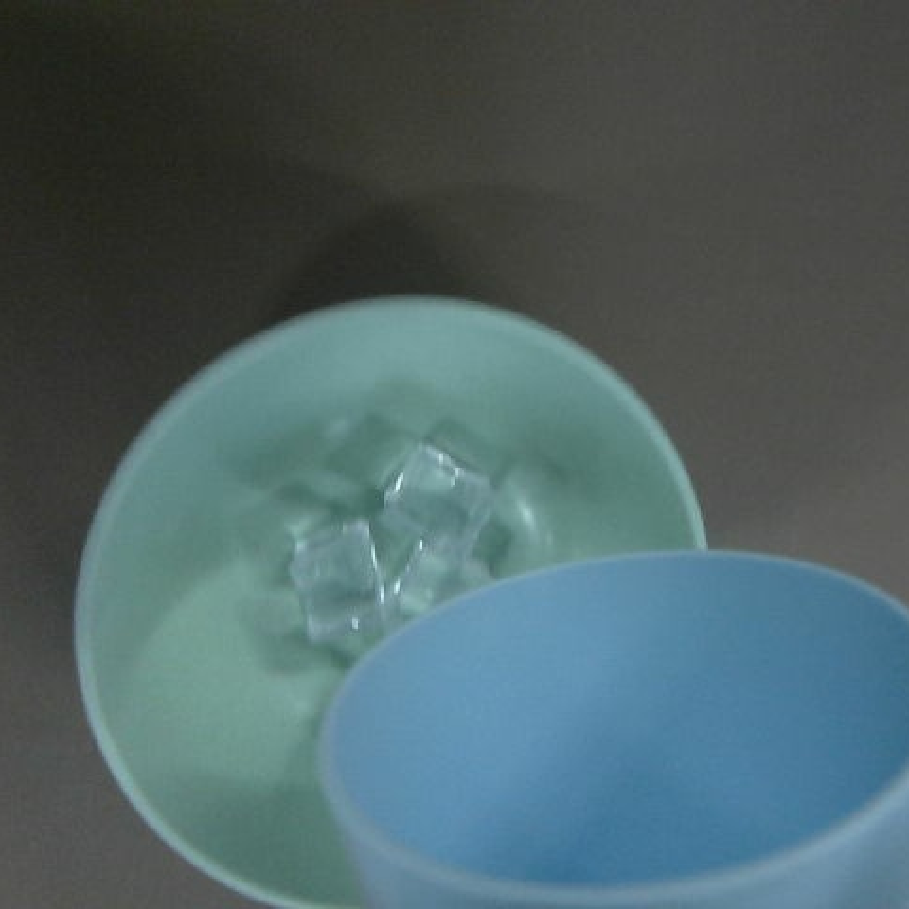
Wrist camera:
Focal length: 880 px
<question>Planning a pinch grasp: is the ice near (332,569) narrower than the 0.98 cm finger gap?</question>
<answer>no</answer>
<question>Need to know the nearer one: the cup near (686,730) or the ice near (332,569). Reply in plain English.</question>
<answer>That would be the cup.</answer>
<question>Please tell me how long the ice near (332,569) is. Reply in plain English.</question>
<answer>Best guess, 2.8 cm.</answer>
